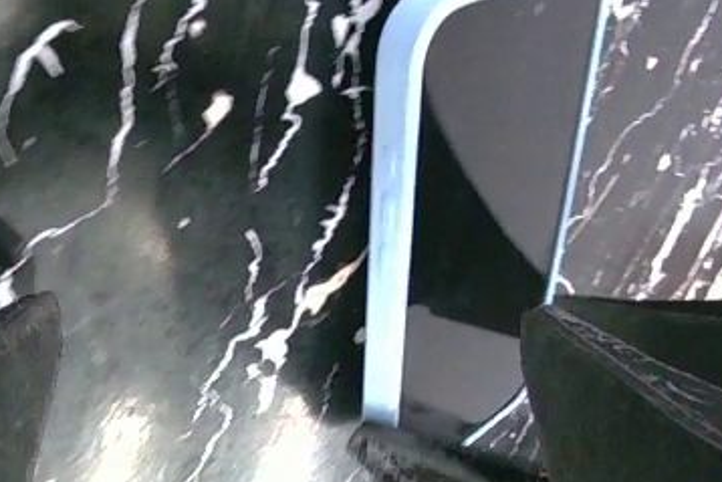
Query: For the next grasp on the phone, shift left or shift right?
[A] left
[B] right
Result: [B] right
Query: Is the phone still farther away than 11 cm along the line the tool tip is pointing?
[A] No
[B] Yes
Result: [A] No
